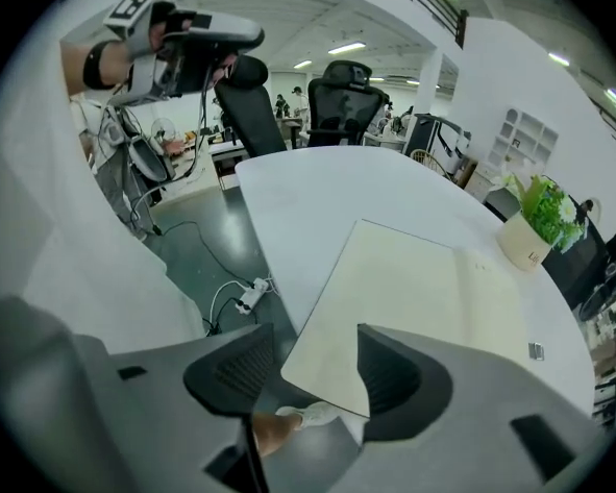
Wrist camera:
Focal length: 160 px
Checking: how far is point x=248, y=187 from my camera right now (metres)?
approximately 0.287 metres
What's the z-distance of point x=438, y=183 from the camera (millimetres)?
approximately 354 millimetres
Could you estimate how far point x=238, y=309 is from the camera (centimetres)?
approximately 81.4 centimetres
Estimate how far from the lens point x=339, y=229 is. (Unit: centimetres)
approximately 21.1 centimetres
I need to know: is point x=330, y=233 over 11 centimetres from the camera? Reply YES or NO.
YES
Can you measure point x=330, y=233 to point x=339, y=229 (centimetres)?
approximately 1.5 centimetres
